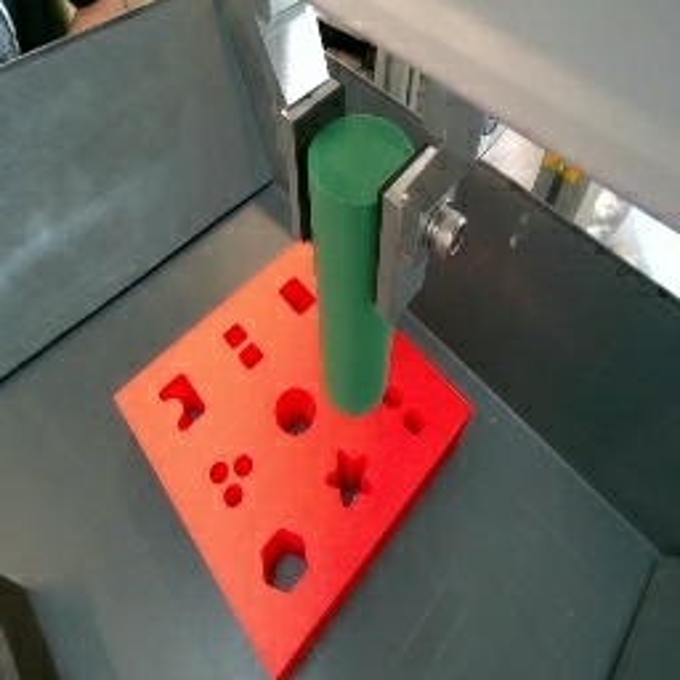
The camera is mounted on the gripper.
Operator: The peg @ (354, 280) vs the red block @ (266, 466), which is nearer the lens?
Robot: The peg
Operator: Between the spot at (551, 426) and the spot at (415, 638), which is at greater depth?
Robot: The spot at (551, 426)
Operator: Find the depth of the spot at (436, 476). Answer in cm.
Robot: 39.0 centimetres
